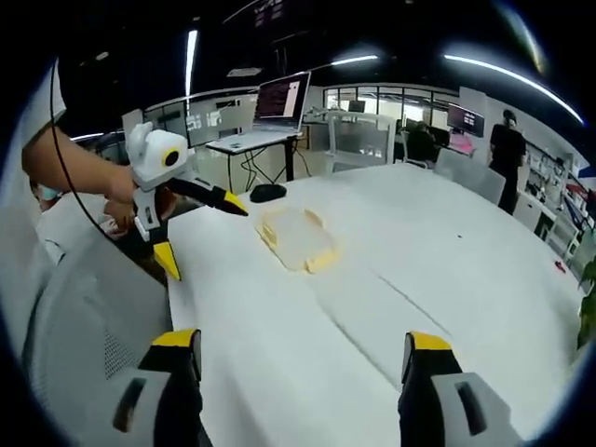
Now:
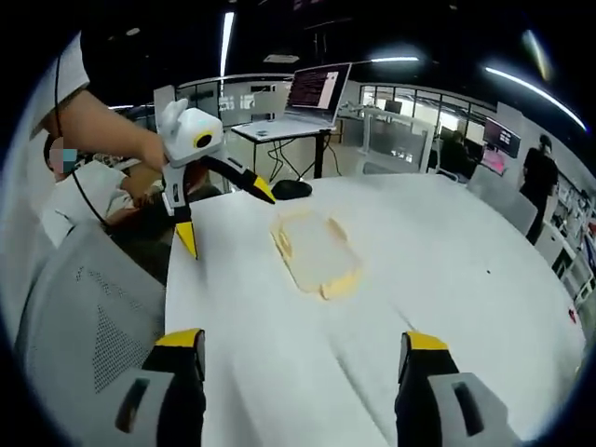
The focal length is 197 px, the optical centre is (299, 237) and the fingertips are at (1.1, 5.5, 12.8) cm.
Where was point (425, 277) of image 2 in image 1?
[400, 247]
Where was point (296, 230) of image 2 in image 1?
[278, 223]
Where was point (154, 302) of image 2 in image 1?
[159, 302]
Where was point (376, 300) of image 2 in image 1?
[357, 269]
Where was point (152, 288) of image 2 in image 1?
[156, 290]
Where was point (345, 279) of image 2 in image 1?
[326, 256]
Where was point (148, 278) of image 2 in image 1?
[152, 282]
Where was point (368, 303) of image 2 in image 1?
[350, 272]
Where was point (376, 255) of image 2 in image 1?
[352, 234]
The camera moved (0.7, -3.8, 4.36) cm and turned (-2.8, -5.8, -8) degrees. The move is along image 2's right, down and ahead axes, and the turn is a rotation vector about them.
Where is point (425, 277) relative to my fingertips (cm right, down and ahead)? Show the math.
In image 1: (400, 247)
Lens distortion: too large to triangulate
Estimated depth ≈ 27.9 cm
Right of the camera ≈ 21.3 cm
Down from the camera ≈ 6.7 cm
Offset = (right, down, depth) - fingertips = (21.3, 6.7, 27.9) - (1.1, 5.5, 12.8) = (20.2, 1.2, 15.1) cm
If I closed now, would that point be between the fingertips? no
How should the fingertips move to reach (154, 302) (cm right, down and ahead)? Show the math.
In image 1: (159, 302)
Lens distortion: too large to triangulate
Estimated depth ≈ 21.8 cm
Right of the camera ≈ -21.3 cm
Down from the camera ≈ 9.5 cm
Offset = (right, down, depth) - fingertips = (-21.3, 9.5, 21.8) - (1.1, 5.5, 12.8) = (-22.4, 4.0, 9.0) cm
If I closed now, would that point be between the fingertips? no
